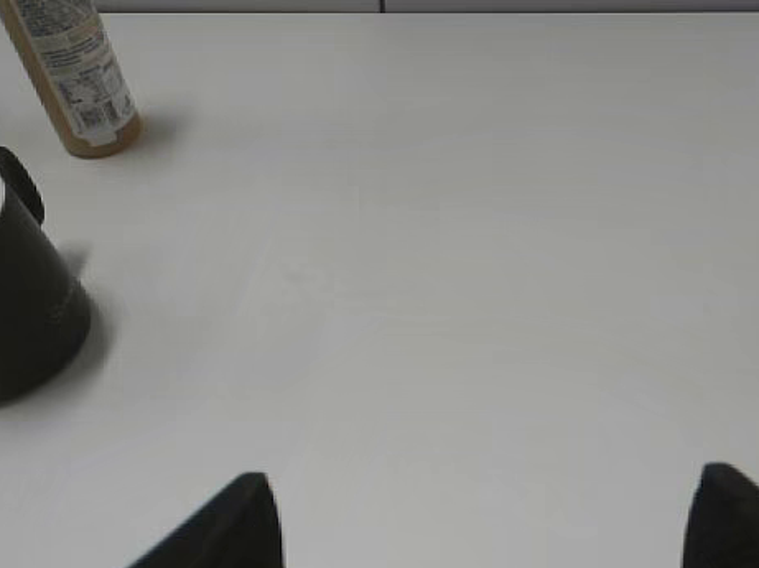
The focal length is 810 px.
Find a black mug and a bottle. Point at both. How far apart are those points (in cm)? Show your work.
Black mug: pixel (25, 303), depth ≈ 37.3 cm
Bottle: pixel (58, 37), depth ≈ 46.3 cm
Gap in the image plane ≈ 16.2 cm
Depth gap = 46.3 - 37.3 = 9.0 cm
Distance = sqrt(gap in the image plane^2 + depth gap^2) = sqrt(16.2^2 + 9.0^2) = 18.5 cm
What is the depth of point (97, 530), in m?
0.356
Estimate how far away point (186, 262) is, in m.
0.460
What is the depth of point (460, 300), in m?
0.438
